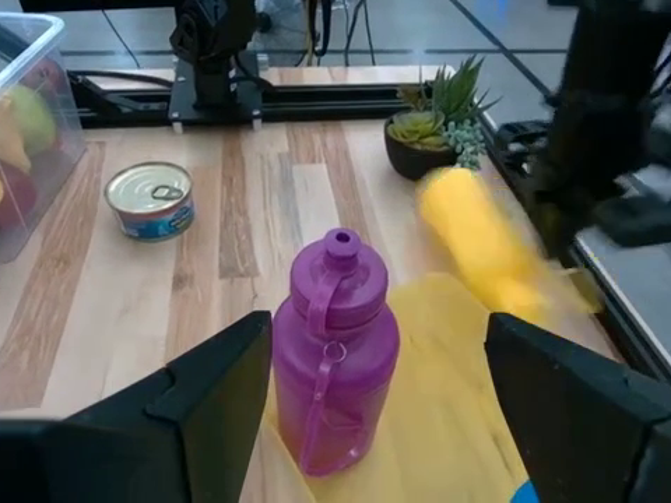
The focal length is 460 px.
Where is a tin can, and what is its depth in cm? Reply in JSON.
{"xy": [148, 189], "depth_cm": 47.1}
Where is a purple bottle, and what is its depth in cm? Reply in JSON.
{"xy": [334, 354], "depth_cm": 22.5}
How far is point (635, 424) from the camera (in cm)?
6.0
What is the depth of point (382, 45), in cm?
296.2
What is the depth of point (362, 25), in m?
3.241
